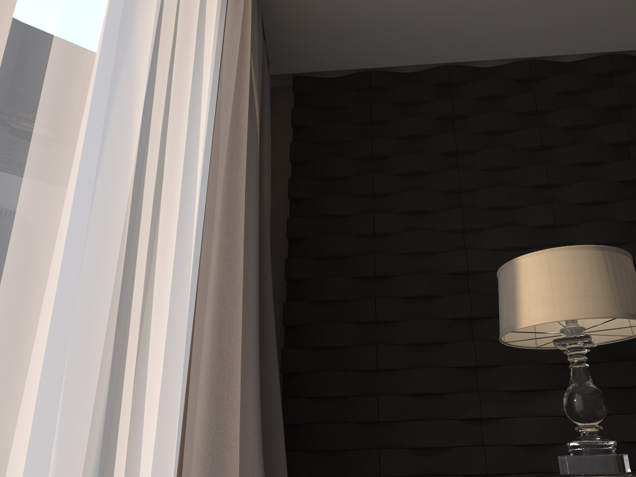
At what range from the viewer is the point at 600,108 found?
248 cm

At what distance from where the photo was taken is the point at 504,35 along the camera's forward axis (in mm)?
2499

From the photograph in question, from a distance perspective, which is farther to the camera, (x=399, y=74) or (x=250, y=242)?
(x=399, y=74)

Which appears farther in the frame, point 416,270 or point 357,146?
point 357,146

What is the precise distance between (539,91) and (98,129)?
7.62ft

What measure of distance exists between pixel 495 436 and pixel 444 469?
23 centimetres

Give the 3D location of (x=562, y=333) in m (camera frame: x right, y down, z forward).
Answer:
(0.78, 0.30, 1.69)

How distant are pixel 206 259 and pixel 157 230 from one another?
0.35m

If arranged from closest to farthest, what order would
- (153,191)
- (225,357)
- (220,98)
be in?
1. (153,191)
2. (225,357)
3. (220,98)

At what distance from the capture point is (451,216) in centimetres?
240

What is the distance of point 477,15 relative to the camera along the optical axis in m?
2.40

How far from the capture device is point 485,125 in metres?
2.54

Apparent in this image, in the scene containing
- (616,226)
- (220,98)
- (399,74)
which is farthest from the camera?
(399,74)

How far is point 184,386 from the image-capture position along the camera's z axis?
1.61m

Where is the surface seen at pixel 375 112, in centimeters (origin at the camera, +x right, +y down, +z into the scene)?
(28, -62, 266)

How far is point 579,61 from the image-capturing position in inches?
103

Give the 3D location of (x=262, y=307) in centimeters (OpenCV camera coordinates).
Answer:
(-20, 26, 209)

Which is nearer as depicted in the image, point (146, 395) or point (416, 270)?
point (146, 395)

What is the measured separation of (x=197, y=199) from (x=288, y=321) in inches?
41.1

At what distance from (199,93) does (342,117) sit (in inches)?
53.3

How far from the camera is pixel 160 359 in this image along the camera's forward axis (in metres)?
1.12

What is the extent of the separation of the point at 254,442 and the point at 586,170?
1.86 metres

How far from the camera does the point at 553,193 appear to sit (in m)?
2.39
